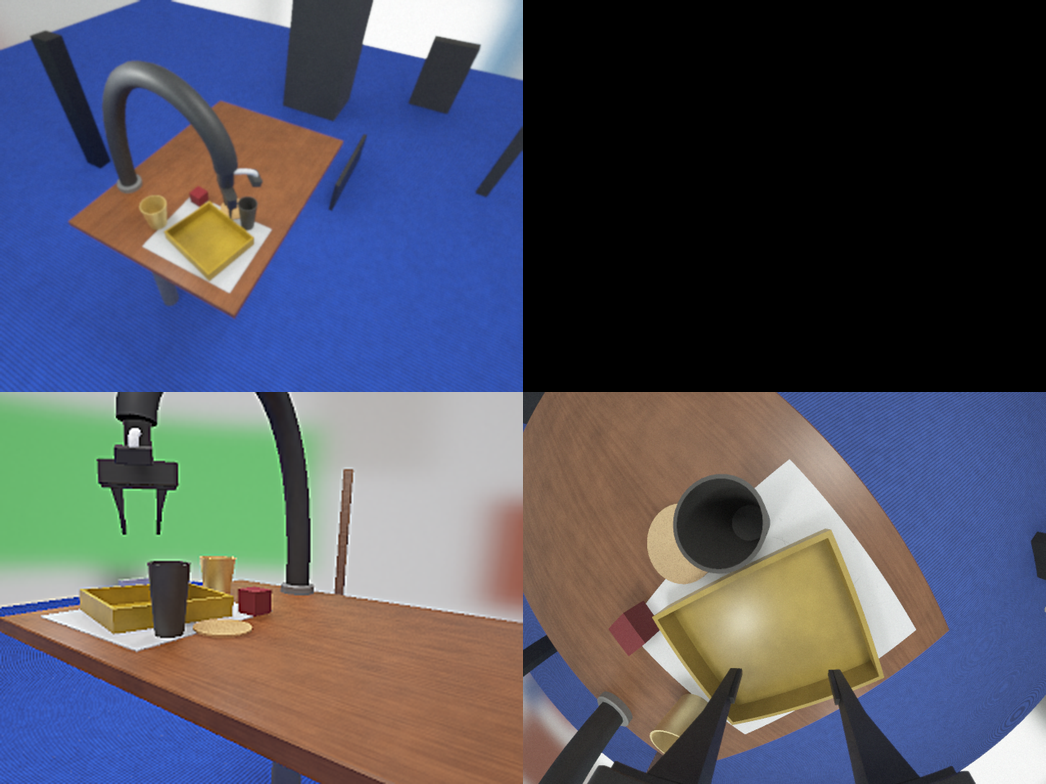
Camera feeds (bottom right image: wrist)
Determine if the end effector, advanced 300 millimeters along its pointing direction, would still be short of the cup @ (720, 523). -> nope
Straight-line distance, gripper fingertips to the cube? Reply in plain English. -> The gap is 221 millimeters.
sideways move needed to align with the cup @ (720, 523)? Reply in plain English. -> 64 millimeters left, approximately.
